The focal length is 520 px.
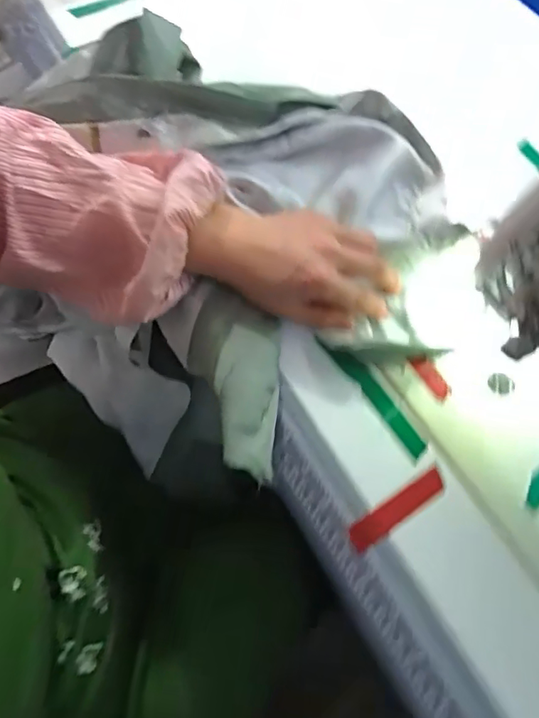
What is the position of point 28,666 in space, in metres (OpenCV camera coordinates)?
(-0.131, 0.160, 0.336)

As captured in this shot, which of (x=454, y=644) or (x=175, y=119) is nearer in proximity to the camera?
(x=454, y=644)

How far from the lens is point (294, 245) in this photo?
371 millimetres

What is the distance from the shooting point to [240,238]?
1.232ft

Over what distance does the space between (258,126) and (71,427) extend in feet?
1.118

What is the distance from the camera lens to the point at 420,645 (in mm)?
363

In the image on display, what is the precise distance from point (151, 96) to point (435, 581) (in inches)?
16.32

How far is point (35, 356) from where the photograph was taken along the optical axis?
0.670 meters

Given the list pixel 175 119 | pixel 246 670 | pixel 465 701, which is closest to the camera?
pixel 465 701

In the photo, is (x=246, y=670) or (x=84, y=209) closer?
(x=84, y=209)

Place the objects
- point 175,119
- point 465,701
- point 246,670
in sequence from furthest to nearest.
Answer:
point 246,670 > point 175,119 > point 465,701

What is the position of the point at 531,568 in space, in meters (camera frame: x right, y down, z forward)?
(0.173, 0.130, 0.372)

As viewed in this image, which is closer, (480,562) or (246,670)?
(480,562)

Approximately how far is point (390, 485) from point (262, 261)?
178 millimetres

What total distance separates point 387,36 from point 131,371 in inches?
21.14

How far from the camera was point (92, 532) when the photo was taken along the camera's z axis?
457 mm

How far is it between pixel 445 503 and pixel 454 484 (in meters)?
0.015

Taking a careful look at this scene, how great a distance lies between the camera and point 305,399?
39.6cm

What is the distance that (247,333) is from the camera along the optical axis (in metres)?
0.398

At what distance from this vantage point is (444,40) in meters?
0.607

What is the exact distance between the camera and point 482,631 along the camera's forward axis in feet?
1.183

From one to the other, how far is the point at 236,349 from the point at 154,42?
25.8cm

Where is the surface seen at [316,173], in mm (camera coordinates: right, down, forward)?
(42, -171, 447)
